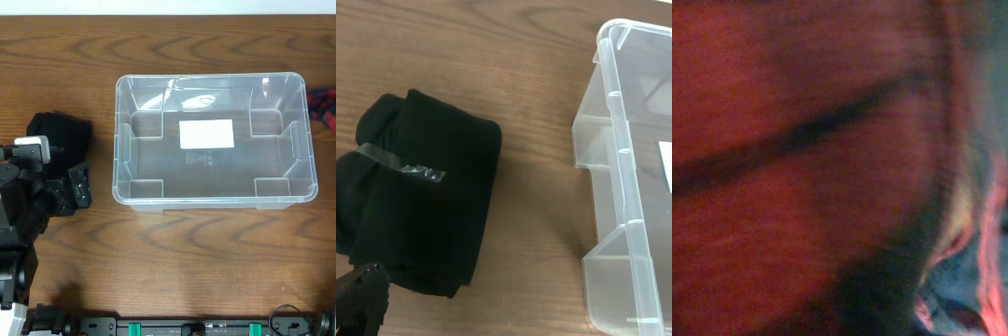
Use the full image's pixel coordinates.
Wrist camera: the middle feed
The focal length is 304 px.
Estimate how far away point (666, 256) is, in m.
0.322
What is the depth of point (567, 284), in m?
0.298
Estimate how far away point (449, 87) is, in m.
0.371
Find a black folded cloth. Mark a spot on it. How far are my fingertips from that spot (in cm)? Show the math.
Where the fingertips would meet: at (523, 275), depth ≈ 9.5 cm
Black folded cloth: at (413, 201), depth ≈ 25.4 cm
Ahead = object depth − fingertip depth = 25.4 − 9.5 = 15.9 cm
Right of the fingertips ≈ -9.4 cm
Down from the fingertips ≈ -0.6 cm
Straight-line distance = √(ahead² + right² + down²) = √(15.9² + (-9.4)² + (-0.6)²) = 18.5 cm
